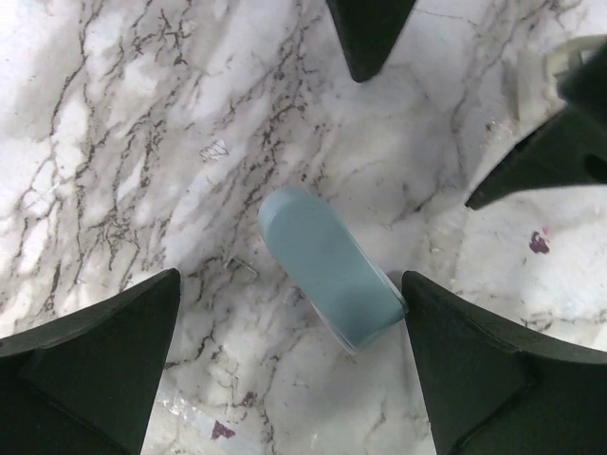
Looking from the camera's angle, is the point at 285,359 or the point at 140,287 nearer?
the point at 140,287

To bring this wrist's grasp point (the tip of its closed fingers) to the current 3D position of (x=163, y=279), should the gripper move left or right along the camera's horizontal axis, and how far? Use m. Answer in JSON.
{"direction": "left", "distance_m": 0.045}

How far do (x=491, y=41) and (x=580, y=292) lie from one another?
113 mm

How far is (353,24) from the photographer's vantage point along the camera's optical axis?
0.120 metres

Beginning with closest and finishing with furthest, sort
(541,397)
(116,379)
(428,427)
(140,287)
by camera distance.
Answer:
(541,397) < (116,379) < (140,287) < (428,427)

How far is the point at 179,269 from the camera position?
15.4cm

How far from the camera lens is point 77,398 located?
83 mm

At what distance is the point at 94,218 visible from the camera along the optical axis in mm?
155

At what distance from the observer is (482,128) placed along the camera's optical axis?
157 mm

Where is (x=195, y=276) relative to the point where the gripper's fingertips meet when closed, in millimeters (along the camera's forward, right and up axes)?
(5, -39, 0)

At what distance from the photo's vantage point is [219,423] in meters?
0.151

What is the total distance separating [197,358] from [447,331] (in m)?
0.100

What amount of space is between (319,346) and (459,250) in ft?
0.231

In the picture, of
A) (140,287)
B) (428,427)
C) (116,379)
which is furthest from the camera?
(428,427)

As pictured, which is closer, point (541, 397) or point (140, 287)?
point (541, 397)

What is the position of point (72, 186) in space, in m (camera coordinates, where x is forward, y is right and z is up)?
(0.156, -0.099, 0.019)

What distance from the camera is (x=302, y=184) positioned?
0.156 m

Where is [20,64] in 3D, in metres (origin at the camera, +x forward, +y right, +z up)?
(0.159, -0.123, 0.072)

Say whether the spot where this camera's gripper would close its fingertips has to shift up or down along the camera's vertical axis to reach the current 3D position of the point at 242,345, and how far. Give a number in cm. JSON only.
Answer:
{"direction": "down", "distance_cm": 2.8}

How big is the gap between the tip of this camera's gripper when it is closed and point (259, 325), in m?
0.024

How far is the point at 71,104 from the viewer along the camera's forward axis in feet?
0.518

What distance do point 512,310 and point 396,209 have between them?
0.209ft

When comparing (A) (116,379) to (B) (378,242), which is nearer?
(A) (116,379)

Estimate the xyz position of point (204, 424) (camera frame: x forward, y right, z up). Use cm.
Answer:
(15.1, -4.2, -7.9)

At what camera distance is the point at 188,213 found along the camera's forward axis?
0.510ft

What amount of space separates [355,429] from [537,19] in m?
0.191

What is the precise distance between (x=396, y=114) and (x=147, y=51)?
111mm
